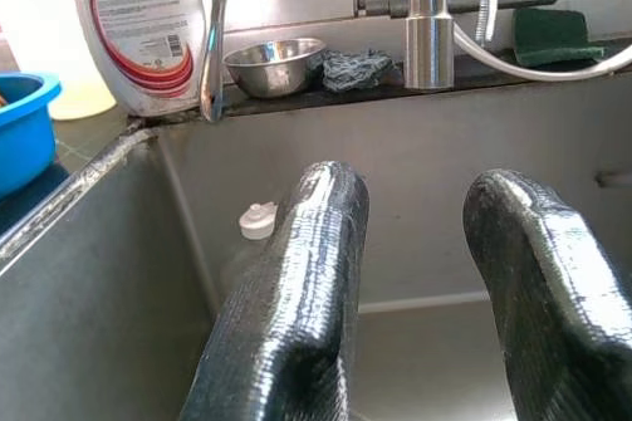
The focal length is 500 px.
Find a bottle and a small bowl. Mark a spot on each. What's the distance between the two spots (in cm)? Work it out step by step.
Bottle: pixel (138, 0), depth ≈ 37.6 cm
Small bowl: pixel (273, 69), depth ≈ 39.9 cm
Gap in the image plane ≈ 10.8 cm
Depth gap = 39.9 - 37.6 = 2.3 cm
Straight-line distance = √(gap in the image plane² + depth gap²) = √(10.8² + 2.3²) = 11.0 cm
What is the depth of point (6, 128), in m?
0.281
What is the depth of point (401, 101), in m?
0.415
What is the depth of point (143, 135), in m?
0.399
